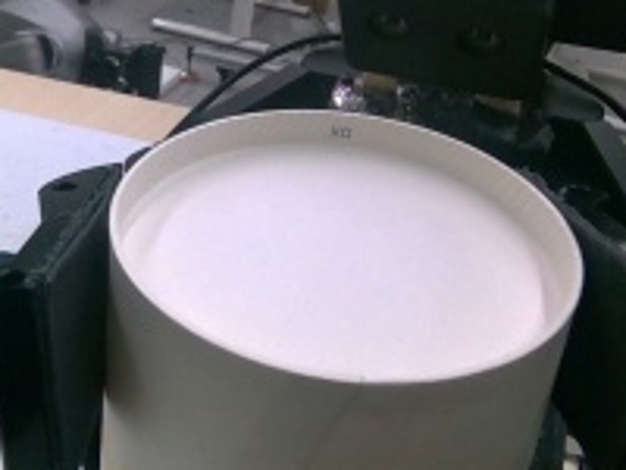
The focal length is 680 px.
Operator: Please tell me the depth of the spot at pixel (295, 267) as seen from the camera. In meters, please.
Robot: 0.074m
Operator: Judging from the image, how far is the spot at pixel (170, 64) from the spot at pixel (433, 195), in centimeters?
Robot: 235.0cm
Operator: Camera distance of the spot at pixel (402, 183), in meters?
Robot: 0.087m
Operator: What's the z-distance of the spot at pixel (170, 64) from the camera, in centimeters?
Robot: 230.3cm
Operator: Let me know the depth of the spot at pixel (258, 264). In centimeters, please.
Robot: 7.3cm
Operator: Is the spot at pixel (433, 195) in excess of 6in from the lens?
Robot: No
